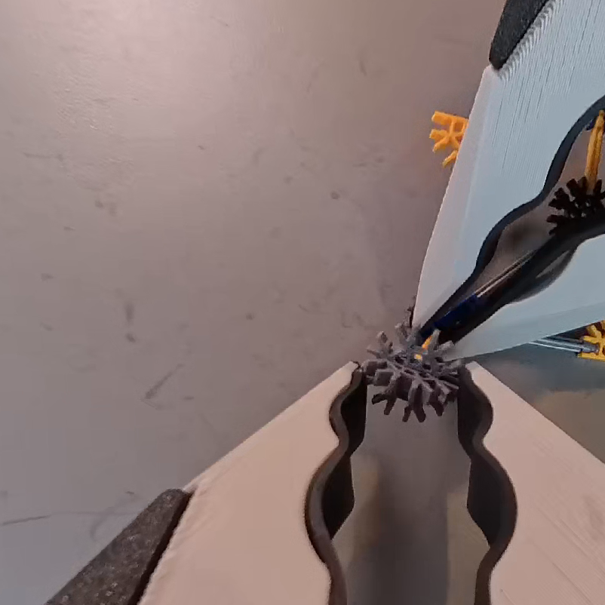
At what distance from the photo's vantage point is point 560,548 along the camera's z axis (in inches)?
2.93

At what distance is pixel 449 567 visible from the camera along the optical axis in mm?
149

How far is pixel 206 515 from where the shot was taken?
0.09 metres

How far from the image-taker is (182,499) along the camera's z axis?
3.73 inches

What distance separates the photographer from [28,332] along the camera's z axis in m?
0.18

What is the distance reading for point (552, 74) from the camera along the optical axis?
124mm

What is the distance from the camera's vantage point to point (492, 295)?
152 millimetres
